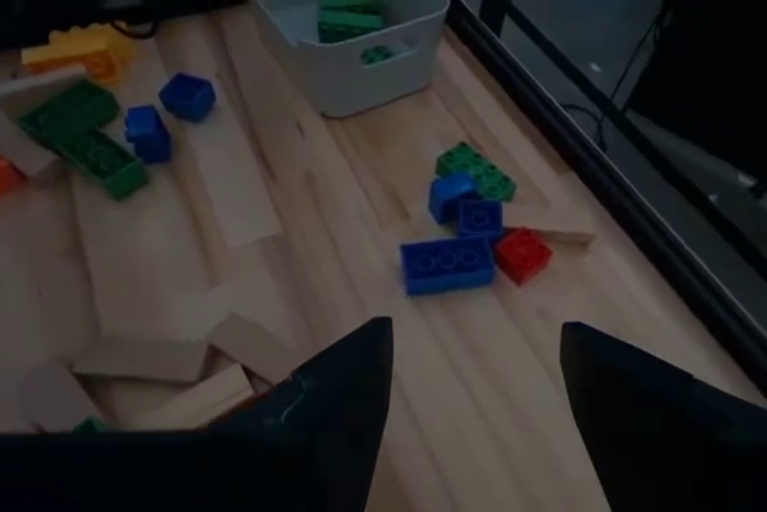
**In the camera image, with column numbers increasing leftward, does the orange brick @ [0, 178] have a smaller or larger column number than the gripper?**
larger

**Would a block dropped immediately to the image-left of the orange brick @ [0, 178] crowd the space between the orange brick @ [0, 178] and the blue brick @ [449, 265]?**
no

